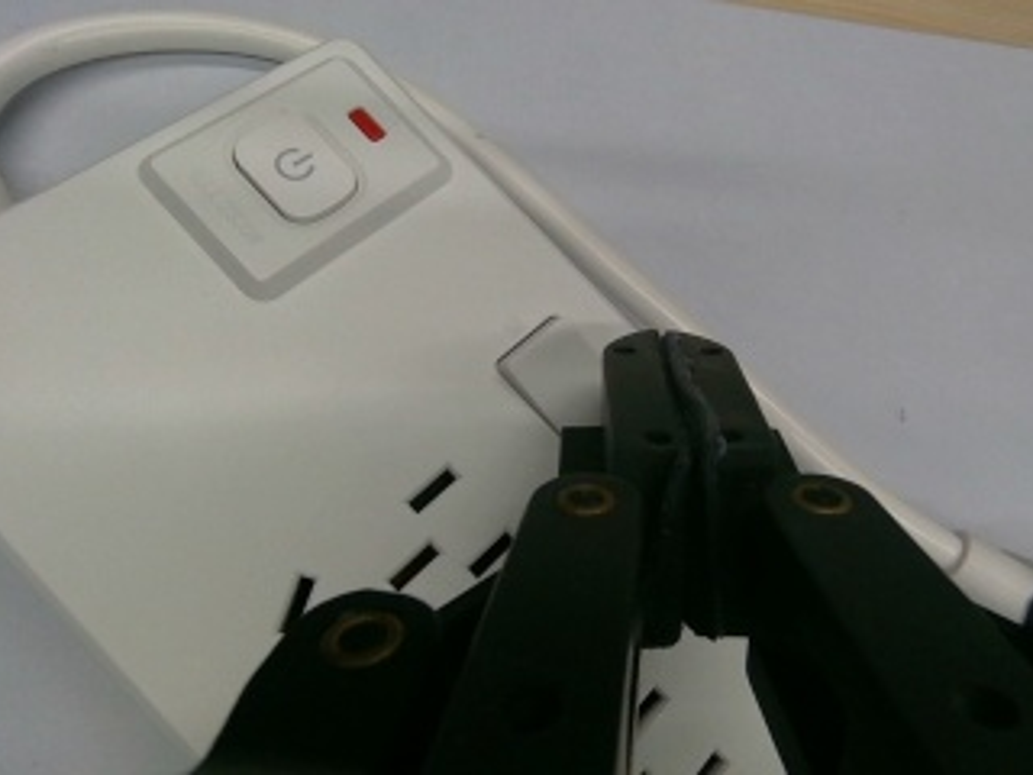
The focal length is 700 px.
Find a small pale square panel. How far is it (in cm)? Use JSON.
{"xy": [553, 366], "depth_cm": 11.1}
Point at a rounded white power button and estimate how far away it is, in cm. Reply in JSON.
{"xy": [298, 166], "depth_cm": 10.8}
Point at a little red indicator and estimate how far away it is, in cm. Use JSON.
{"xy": [366, 124], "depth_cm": 11.4}
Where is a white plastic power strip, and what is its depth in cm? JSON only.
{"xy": [172, 402], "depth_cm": 9.6}
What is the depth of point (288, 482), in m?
0.10
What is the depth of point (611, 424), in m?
0.08
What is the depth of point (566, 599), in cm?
6.0
